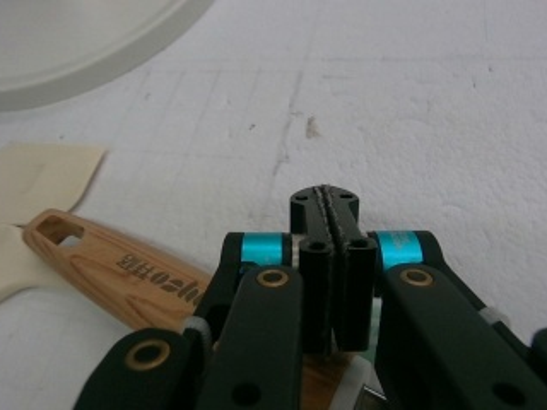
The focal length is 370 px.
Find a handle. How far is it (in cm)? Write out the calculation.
Location: (139, 282)
Edges: (94, 301), (126, 237)
Apparent size = sqrt((126 - 94)^2 + (301 - 237)^2) = 72 px
True size ≈ 2.4 cm
Distance from the camera = focal length * true size / apparent size = 370 * 2.4 / 72 = 12.3 cm
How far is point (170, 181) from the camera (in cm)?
15.0
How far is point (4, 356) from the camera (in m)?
0.13
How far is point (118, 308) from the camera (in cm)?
11.7
